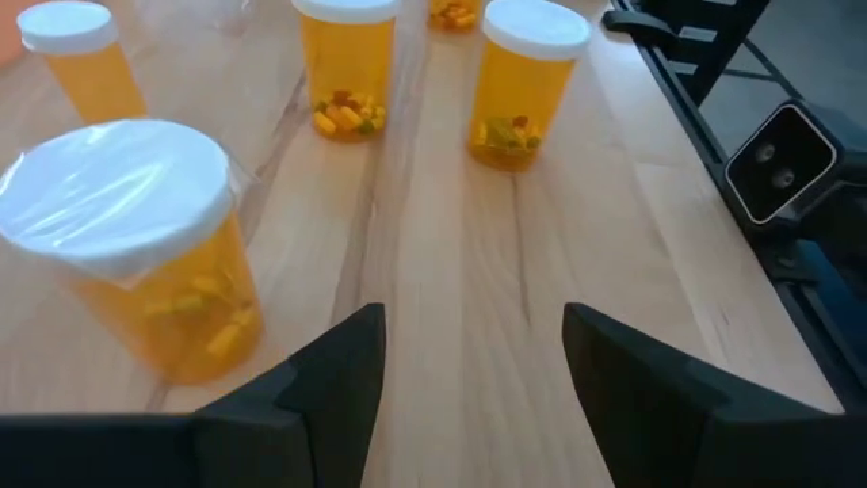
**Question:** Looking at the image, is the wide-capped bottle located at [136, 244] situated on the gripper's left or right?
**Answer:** left

